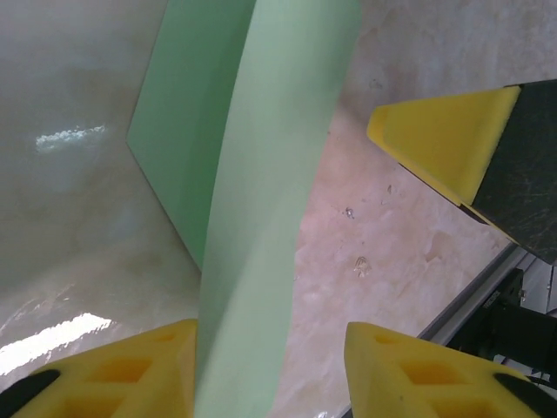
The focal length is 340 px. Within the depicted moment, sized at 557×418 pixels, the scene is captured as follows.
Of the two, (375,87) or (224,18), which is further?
(375,87)

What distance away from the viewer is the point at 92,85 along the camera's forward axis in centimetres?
11.2

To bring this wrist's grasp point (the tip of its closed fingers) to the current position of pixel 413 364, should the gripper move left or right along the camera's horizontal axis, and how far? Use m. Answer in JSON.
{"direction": "right", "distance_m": 0.028}

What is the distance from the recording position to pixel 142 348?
0.238 ft

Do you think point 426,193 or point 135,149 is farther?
point 426,193

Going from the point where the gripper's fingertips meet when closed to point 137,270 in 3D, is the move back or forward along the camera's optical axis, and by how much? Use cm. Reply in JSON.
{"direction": "forward", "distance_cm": 3.8}

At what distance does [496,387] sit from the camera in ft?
0.194

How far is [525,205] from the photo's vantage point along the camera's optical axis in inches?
3.70

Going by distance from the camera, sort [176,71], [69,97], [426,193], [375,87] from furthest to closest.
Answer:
[426,193]
[375,87]
[176,71]
[69,97]

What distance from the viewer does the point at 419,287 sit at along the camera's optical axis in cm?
28.9

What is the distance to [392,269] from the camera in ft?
0.840

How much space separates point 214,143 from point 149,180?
0.032 metres

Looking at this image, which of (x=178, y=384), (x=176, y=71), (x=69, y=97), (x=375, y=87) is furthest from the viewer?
(x=375, y=87)

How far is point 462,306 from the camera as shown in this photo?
14.28 inches

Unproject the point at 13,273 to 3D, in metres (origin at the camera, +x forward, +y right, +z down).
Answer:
(0.107, -0.082, 0.019)

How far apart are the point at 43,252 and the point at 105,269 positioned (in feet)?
0.069

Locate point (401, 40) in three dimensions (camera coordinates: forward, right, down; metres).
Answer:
(0.216, 0.082, -0.109)

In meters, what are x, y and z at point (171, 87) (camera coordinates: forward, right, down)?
(0.128, -0.038, -0.047)

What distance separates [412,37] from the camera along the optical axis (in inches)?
8.80

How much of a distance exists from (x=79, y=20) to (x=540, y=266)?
69.7 centimetres

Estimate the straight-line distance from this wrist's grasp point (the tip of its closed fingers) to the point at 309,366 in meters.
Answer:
0.133

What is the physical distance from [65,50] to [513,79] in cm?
40.7

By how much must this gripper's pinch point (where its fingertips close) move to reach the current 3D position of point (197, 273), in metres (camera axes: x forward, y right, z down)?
(0.056, -0.034, -0.007)

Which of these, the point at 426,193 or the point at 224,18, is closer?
the point at 224,18

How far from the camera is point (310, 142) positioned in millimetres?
176

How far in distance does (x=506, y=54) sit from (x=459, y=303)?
25.3 cm
